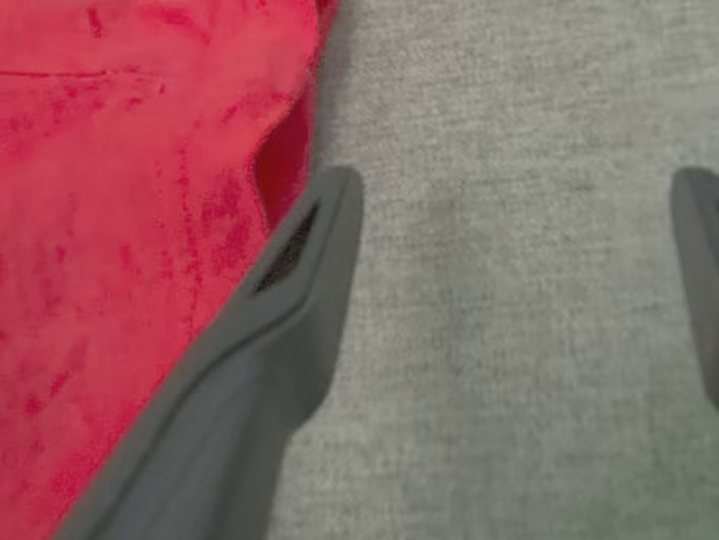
The spot at x=164, y=61 is at a depth of 15.2 cm.
The camera is separated from the spot at x=656, y=18 by 12.0 cm.
Measured point to point, the spot at x=465, y=499 and the spot at x=459, y=158 are 5.3 cm apart.
